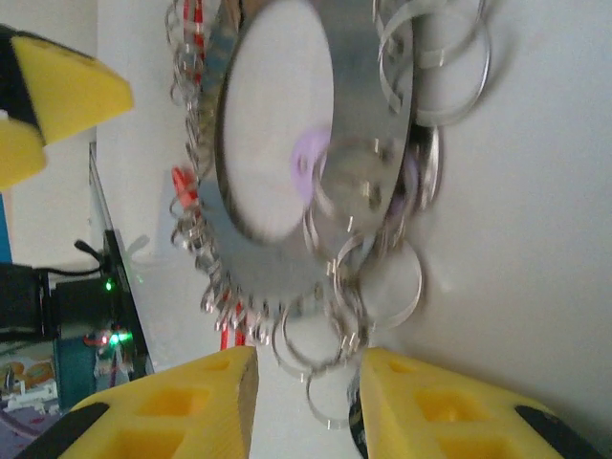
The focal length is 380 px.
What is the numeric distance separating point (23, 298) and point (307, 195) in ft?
1.201

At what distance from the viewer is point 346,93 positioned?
0.327ft

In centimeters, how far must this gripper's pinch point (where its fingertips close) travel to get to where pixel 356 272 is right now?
2.6

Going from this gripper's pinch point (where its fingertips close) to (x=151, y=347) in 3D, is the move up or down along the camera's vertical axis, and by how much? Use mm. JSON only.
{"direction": "down", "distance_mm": 74}

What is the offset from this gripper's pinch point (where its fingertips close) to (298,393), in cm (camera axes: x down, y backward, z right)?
(2.6, -4.2, -0.3)

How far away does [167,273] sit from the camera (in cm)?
27.6

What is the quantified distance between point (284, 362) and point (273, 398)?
2.2 cm

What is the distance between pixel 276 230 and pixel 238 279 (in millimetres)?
30

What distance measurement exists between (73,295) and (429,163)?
1.369ft

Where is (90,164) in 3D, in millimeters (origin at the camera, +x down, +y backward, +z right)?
(-109, -631, -362)

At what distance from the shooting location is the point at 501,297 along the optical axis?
0.238 ft

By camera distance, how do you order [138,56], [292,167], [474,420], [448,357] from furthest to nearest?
[138,56] → [292,167] → [448,357] → [474,420]

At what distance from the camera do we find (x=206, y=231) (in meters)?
0.183

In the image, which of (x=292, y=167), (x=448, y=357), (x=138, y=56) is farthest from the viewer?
(x=138, y=56)

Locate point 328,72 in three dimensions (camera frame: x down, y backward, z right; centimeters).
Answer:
(-4.6, -11.0, 0.7)

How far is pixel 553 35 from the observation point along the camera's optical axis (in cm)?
6.2

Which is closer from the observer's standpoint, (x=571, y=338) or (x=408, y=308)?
(x=571, y=338)

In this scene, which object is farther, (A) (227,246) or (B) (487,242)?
(A) (227,246)

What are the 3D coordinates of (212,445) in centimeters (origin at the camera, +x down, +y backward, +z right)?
(3.2, -5.6, -1.4)

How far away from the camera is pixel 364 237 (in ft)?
0.314

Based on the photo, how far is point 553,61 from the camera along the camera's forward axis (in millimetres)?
63

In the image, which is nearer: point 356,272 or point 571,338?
point 571,338

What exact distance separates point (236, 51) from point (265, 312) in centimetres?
10.9

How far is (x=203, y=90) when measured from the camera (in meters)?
0.182

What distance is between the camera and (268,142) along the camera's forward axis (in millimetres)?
142

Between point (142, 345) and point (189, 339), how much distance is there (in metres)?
0.156

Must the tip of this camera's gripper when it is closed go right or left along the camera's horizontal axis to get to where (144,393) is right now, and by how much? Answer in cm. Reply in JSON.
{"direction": "left", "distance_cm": 3.0}
